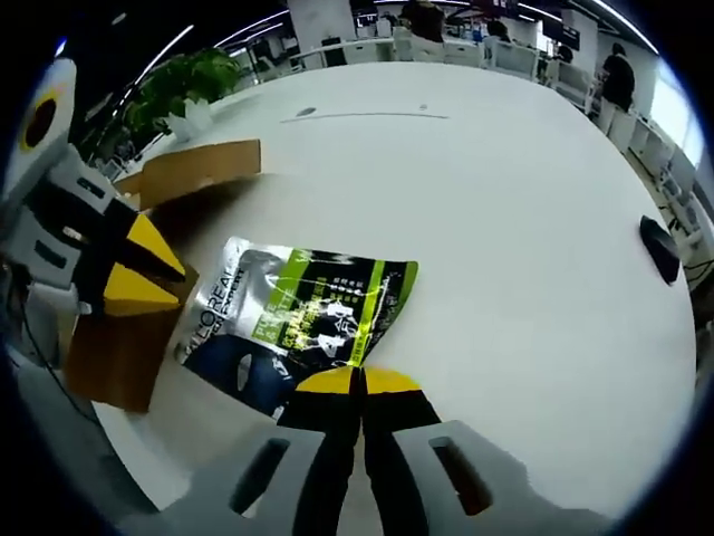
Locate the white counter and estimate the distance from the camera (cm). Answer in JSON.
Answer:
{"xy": [503, 223], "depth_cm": 16.4}

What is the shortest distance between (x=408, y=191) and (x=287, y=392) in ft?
0.599

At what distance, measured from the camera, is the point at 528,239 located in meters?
0.152

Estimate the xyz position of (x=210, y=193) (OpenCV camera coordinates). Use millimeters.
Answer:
(-201, -95, 264)

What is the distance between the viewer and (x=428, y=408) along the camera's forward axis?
0.218ft

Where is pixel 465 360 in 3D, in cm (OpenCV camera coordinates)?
(6.2, 5.6, 11.7)

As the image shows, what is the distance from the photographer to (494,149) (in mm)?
223

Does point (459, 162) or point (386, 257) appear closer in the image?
point (386, 257)

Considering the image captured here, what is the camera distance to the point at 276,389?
0.122 metres

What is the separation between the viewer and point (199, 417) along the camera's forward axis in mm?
114

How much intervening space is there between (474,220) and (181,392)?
274 millimetres

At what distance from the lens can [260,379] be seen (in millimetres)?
126

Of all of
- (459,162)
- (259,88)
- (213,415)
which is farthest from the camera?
(259,88)

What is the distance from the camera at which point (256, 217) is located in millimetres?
214

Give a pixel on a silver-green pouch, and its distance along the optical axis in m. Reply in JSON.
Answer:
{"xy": [296, 314], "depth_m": 0.148}

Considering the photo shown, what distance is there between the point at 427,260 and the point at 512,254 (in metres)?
0.068

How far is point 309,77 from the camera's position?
0.618m

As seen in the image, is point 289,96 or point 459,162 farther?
point 289,96

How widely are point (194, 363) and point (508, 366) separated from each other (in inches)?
8.52
